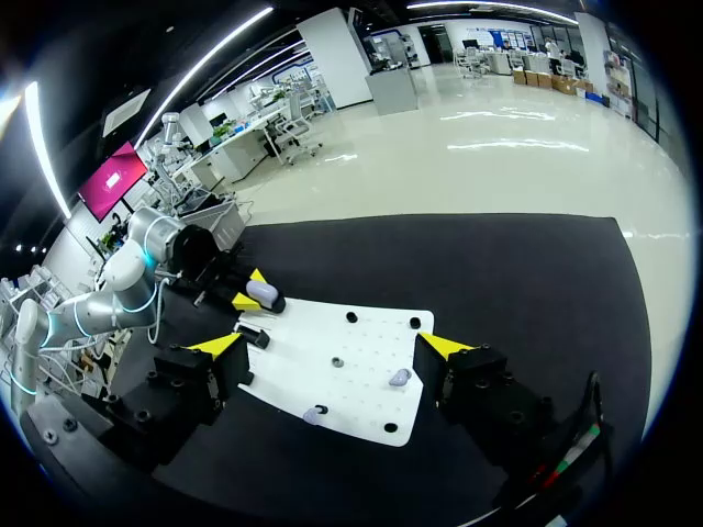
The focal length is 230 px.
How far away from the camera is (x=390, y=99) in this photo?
9.766ft

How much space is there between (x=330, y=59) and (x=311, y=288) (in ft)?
16.54

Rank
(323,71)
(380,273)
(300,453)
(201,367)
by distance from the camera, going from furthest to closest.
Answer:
(323,71) → (380,273) → (300,453) → (201,367)

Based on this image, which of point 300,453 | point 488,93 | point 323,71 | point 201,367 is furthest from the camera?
point 323,71

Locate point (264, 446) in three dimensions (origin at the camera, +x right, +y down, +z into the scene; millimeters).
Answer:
(-92, 236, 206)

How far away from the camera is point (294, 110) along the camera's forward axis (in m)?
2.64

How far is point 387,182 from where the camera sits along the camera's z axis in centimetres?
188.1

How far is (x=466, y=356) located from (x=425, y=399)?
0.571 ft

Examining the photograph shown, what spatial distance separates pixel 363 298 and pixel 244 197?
9.883 feet

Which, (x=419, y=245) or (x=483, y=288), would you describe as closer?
(x=483, y=288)

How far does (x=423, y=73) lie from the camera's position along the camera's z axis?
13.575 feet

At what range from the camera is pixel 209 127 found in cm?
444.0

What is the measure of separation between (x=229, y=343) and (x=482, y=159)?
2.22 meters

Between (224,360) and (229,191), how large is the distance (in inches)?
152.80

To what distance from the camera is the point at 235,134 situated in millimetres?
3131

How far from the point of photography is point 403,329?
0.834ft

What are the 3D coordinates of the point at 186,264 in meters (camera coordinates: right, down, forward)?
(-0.233, 0.012, 0.302)

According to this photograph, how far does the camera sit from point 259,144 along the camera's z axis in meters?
3.60

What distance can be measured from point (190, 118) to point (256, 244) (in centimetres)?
594.2

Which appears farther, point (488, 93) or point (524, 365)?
point (488, 93)

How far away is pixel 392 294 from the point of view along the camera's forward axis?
0.974 ft

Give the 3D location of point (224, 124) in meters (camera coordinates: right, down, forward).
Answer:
(-2.155, -2.503, 3.508)

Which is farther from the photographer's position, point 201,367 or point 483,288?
point 483,288
